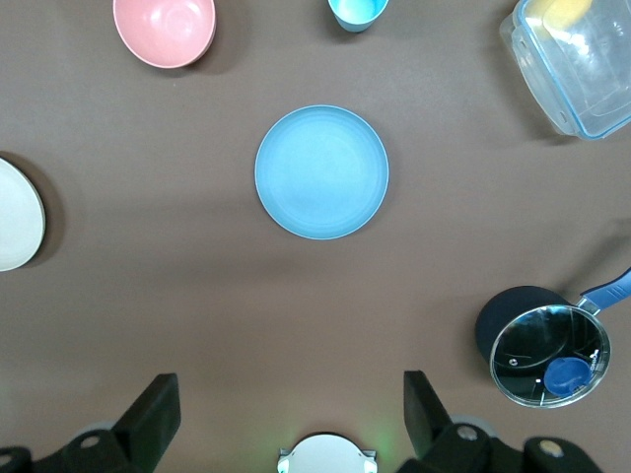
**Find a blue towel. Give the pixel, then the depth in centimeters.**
I can't find the blue towel in this picture.

**Report the depth value at the spot at (85, 211). Measure in centimeters.**
Roughly 62.7cm.

